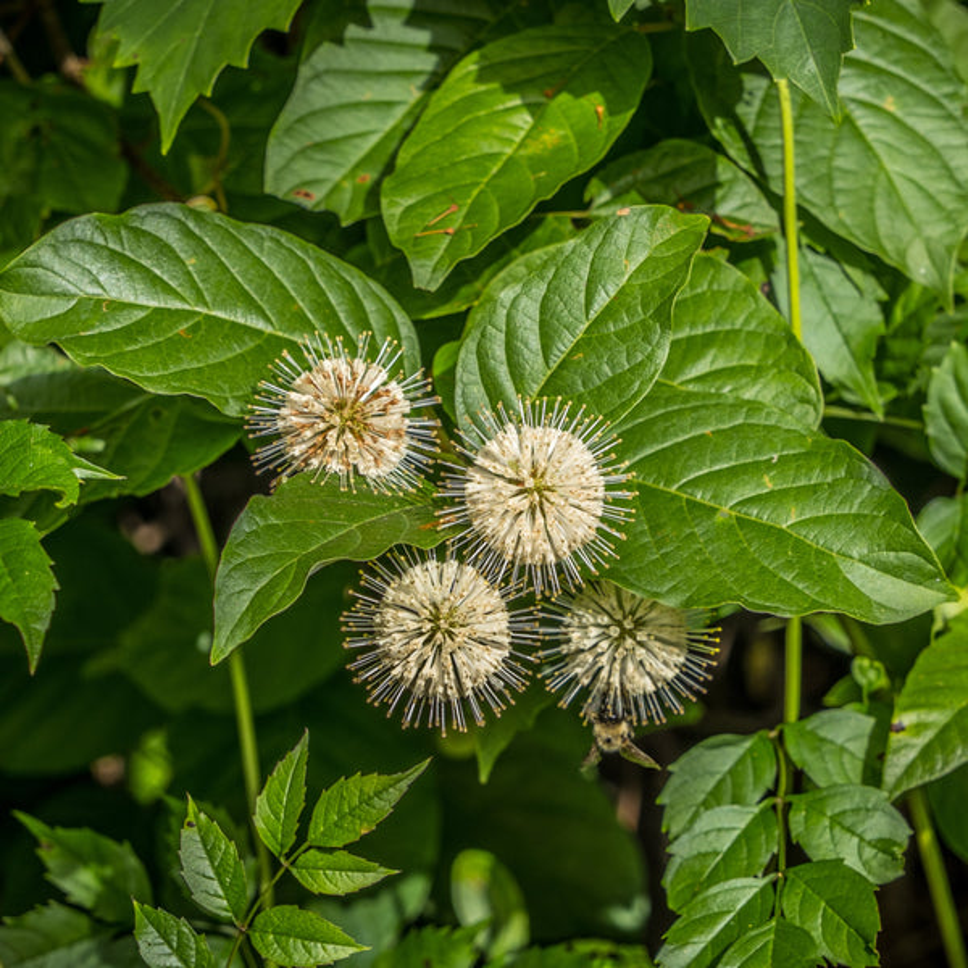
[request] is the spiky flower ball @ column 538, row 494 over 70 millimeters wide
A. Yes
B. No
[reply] B. No
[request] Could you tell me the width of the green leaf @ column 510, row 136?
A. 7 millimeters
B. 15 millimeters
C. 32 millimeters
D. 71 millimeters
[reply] C. 32 millimeters
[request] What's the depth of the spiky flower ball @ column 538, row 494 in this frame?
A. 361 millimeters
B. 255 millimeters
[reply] B. 255 millimeters
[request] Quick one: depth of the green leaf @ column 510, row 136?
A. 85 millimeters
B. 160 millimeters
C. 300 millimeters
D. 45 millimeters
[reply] C. 300 millimeters
